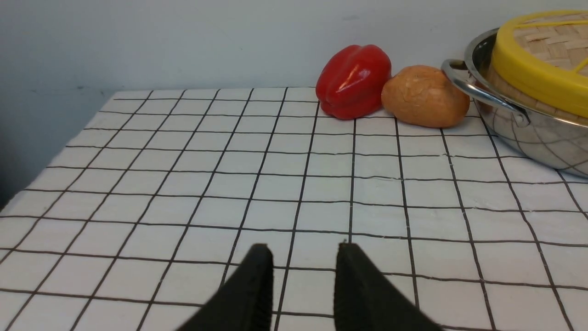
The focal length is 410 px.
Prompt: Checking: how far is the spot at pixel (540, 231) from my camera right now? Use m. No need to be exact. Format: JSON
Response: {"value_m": 0.32}

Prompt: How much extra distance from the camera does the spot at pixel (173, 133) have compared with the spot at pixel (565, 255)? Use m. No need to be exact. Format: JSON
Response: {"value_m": 0.16}

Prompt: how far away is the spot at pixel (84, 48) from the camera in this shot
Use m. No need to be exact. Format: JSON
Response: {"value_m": 0.52}

